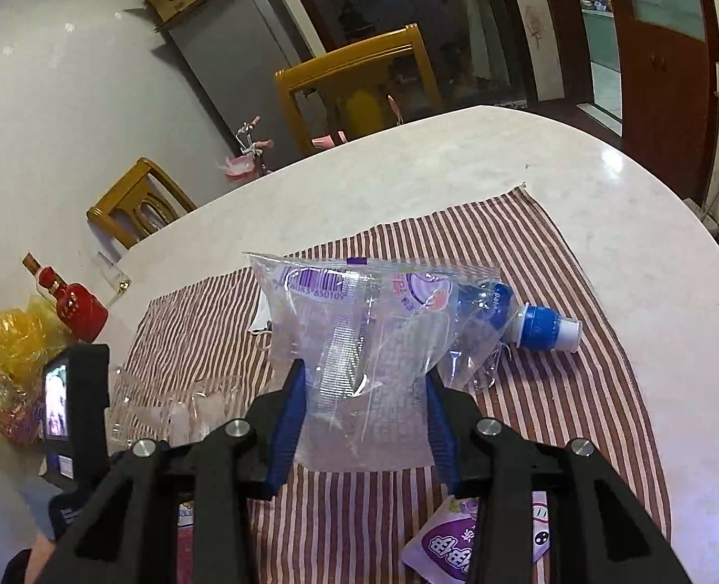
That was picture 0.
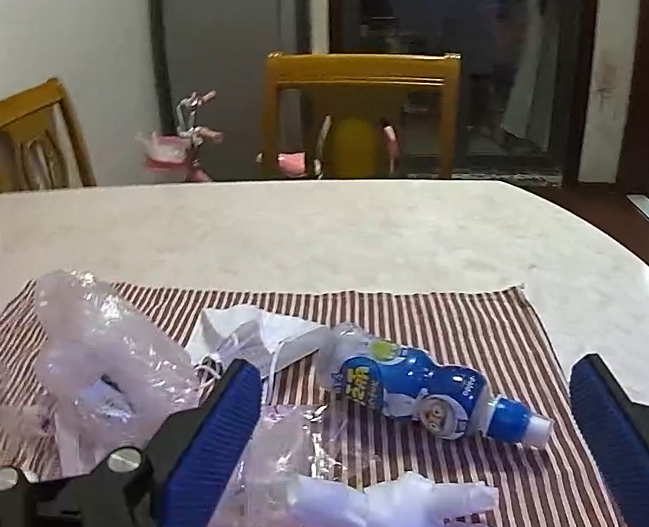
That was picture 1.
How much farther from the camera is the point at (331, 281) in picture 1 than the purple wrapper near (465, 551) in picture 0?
37.9 cm.
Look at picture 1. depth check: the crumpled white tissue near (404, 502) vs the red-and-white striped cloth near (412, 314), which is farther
The red-and-white striped cloth.
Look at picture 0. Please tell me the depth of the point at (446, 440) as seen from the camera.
7.5 cm.
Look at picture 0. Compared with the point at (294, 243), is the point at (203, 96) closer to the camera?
No.
